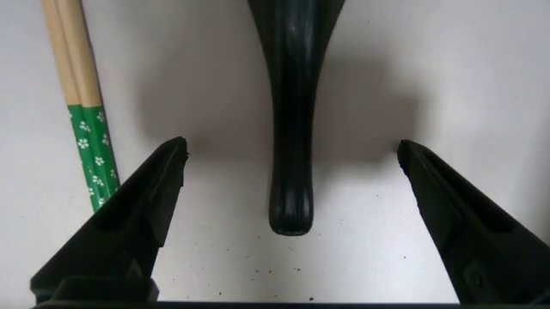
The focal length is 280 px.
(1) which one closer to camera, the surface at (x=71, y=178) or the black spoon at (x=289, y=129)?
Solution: The black spoon at (x=289, y=129), by the look of it.
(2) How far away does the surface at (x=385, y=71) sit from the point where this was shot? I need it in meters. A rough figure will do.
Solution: Maybe 0.12 meters.
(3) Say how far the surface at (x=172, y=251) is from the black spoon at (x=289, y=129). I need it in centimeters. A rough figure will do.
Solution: About 10 centimeters apart.
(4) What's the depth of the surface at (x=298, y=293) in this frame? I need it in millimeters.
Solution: About 167 millimeters.
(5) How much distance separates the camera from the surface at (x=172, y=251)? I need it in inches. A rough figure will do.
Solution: Somewhere near 6 inches.
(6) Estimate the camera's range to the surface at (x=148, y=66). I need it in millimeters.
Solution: Maybe 125 millimeters.
